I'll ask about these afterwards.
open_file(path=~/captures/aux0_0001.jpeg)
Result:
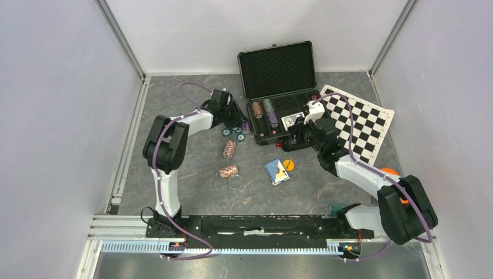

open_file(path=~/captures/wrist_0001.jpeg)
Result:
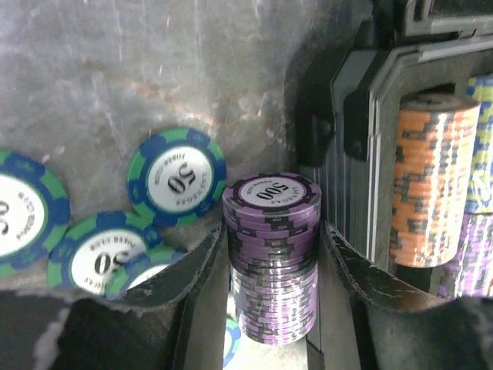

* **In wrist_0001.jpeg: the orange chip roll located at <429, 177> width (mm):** 30
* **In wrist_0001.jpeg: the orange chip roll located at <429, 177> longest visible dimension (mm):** 74
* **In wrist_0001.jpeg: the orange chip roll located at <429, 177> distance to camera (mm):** 127
